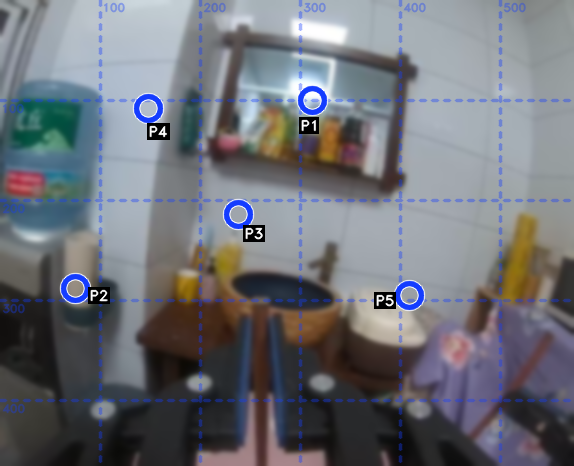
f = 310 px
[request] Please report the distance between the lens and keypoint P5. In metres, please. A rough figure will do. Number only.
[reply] 1.25
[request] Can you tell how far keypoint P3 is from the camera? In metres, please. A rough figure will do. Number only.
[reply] 1.20
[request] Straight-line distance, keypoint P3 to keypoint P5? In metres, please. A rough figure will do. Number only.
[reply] 0.79
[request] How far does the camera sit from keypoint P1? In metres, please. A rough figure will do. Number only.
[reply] 1.11
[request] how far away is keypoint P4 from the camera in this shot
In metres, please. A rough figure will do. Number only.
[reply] 0.76
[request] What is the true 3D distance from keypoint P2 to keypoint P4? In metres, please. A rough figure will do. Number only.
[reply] 0.52
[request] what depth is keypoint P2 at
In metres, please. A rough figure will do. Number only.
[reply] 0.61
